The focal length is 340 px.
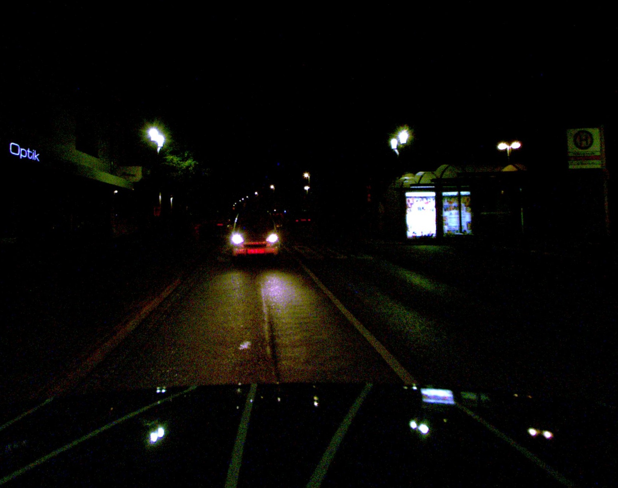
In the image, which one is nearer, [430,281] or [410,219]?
[430,281]

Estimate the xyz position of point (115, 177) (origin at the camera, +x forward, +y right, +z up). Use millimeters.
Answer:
(16881, -10394, 3533)

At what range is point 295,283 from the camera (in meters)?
7.84

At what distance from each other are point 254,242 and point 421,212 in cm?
783

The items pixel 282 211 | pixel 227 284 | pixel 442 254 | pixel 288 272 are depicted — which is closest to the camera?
pixel 227 284

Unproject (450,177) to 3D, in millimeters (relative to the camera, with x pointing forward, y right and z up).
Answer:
(11515, 4455, 2115)

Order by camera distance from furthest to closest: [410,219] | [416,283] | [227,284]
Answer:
[410,219] > [416,283] > [227,284]

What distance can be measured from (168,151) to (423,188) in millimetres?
12024

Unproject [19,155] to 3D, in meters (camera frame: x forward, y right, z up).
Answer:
(8.16, -7.96, 2.41)

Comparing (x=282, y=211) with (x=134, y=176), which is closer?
(x=134, y=176)

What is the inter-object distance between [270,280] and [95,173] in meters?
9.54

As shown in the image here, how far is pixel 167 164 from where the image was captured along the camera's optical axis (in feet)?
54.2

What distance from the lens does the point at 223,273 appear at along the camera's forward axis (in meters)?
9.06

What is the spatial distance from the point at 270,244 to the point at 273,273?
4.10 feet

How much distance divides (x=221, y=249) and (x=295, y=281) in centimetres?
757

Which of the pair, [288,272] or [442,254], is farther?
[442,254]

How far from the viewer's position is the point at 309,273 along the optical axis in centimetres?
909

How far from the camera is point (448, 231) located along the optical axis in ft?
68.1

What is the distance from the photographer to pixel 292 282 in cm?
799

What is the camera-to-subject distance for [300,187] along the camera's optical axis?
70074 millimetres

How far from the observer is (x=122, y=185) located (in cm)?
1551

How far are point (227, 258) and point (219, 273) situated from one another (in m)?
2.61

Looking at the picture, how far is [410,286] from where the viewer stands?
793 cm
